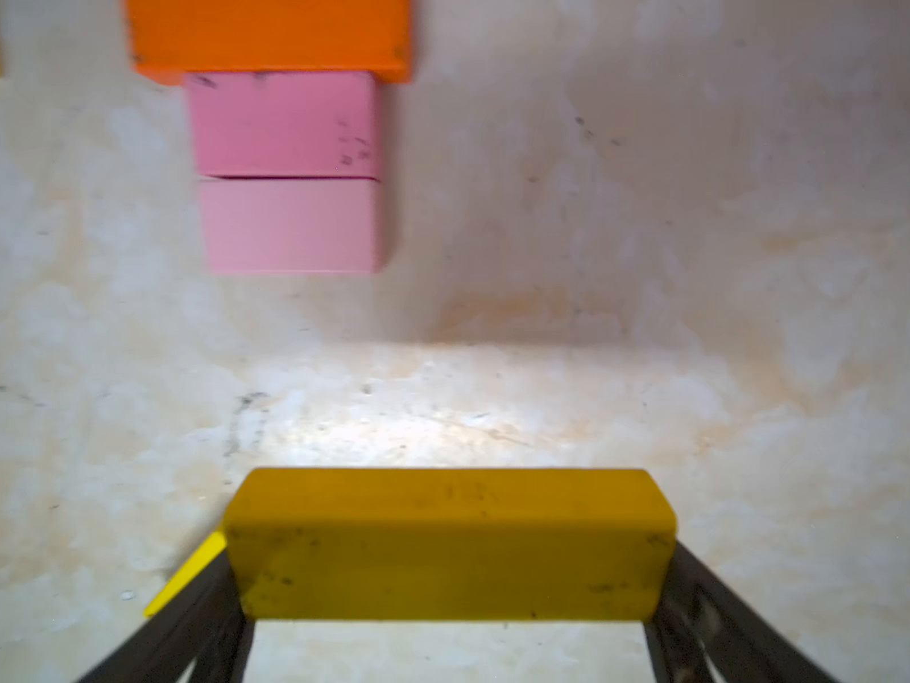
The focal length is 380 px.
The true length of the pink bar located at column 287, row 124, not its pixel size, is 61 millimeters.
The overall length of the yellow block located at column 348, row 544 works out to 90 millimeters.
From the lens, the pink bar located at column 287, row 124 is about 124 millimeters away.
